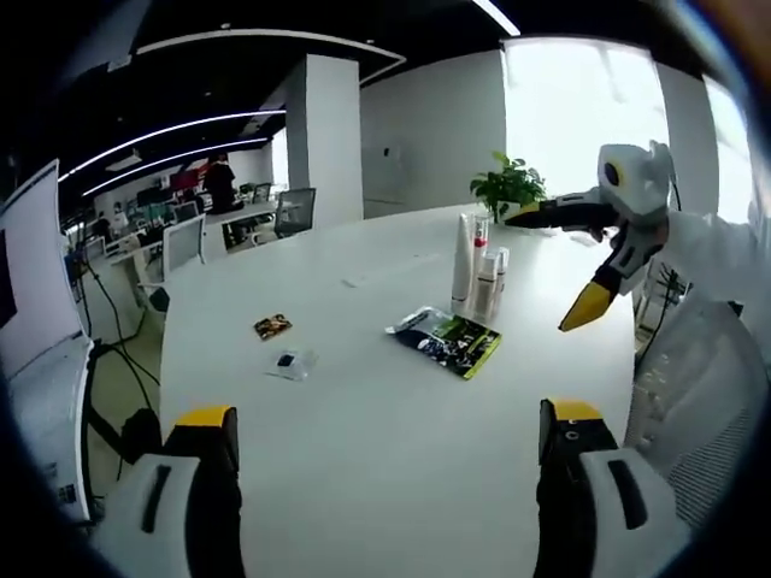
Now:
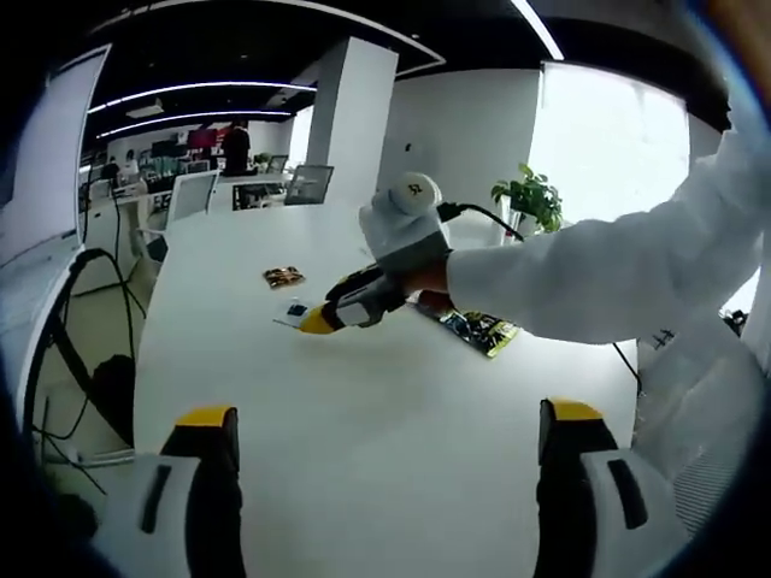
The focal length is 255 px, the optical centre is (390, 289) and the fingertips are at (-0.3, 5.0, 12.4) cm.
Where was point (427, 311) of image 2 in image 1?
[407, 339]
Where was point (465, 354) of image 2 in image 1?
[444, 379]
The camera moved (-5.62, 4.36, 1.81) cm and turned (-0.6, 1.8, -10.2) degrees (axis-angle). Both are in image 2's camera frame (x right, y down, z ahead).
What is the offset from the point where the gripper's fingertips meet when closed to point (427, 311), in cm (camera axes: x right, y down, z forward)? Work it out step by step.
Match in image 1: (407, 339)
Lens distortion: small
Without the rotation = (407, 339) rotated by (0.6, -1.8, 10.2) degrees = (390, 338)
Parallax in x = 390 - 427 = -37 px
Pixels from centre = 390 - 390 = 0 px
Depth = (focal length * move right - pixels from centre * move ahead) / parallax = (255 * (-5.62) - 0 * 1.81) / (-37) = (-1433.1 - 0) / (-37) = -1433.1 / (-37) = 38.7 cm
Right of the camera = (x - centre x) * depth / focal length = (427 - 390) * 38.7 / 255 = 5.6 cm
Down from the camera = (y - centre y) * depth / focal length = (311 - 289) * 38.7 / 255 = 3.3 cm
Offset = (right, down, depth) - fingertips = (5.6, 3.3, 38.7) - (-0.3, 5.0, 12.4) = (5.9, -1.7, 26.3) cm
If I closed now, would that point be between the fingertips? no
